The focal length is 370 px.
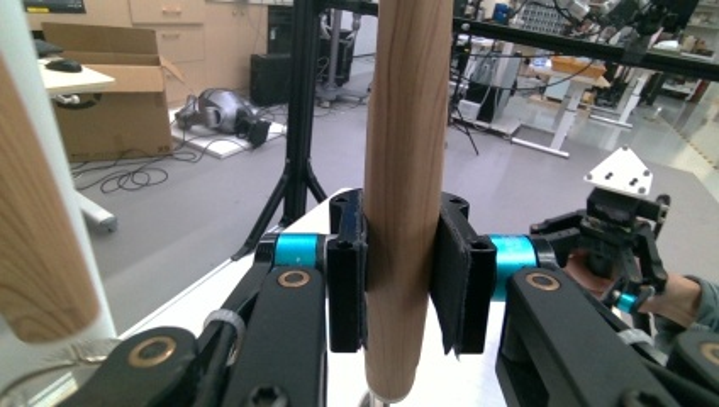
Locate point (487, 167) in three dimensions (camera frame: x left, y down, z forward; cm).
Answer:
(-97.0, -27.2, 279.6)

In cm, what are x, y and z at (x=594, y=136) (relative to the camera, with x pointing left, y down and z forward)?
(-256.6, -72.7, 400.1)

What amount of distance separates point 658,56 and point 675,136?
191.38 inches

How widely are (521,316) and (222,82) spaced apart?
3.375 meters

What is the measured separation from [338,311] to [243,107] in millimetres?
2646

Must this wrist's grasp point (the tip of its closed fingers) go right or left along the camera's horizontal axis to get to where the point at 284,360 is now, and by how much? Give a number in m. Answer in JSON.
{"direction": "left", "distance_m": 0.020}

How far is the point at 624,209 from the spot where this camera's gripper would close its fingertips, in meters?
0.333

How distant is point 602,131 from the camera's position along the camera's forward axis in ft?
13.895

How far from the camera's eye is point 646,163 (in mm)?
3487

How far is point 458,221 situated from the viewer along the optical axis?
3.46 inches

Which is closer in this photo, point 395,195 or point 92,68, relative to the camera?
point 395,195

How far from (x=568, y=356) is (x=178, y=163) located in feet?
7.765

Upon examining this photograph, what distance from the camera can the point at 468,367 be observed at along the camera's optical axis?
476 mm

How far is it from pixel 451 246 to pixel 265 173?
2.199 m

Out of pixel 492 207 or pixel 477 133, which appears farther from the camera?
pixel 477 133

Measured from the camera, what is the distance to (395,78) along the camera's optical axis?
0.252 feet

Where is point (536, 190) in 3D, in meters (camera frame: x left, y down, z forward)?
(-1.230, -0.084, 2.553)

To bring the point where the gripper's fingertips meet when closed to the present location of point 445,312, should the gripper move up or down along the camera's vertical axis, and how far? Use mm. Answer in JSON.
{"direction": "down", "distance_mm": 18}

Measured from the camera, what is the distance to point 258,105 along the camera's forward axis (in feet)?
10.735

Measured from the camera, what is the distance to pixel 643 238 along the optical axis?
0.353 metres

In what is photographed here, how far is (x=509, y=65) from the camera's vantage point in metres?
3.504

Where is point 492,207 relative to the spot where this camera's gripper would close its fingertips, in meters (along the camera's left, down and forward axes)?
(-0.799, 0.022, 2.126)

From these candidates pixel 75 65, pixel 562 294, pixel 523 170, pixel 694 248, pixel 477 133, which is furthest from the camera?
pixel 477 133

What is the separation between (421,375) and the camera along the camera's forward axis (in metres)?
0.454

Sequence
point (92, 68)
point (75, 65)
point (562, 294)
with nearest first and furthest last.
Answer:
point (562, 294) < point (75, 65) < point (92, 68)

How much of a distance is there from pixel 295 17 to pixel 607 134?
418.8cm

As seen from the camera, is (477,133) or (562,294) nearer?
(562,294)
